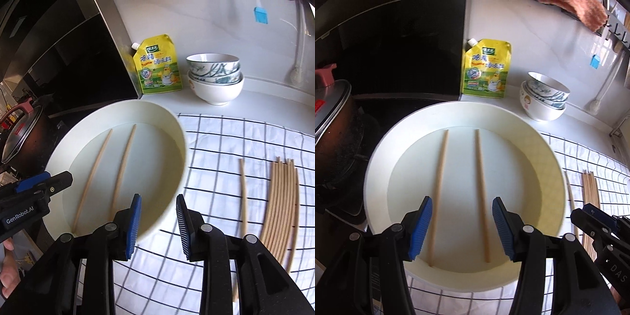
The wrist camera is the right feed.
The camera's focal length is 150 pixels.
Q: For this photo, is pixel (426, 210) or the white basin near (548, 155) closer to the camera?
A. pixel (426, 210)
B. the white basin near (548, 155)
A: A
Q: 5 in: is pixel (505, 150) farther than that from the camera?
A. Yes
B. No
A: A
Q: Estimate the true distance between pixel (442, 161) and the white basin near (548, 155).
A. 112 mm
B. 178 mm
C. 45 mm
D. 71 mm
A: B
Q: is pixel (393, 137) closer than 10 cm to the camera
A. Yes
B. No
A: B
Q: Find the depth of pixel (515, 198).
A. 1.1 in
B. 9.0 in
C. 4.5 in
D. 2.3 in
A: B
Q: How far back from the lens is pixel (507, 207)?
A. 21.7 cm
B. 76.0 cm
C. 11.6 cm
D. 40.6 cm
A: A
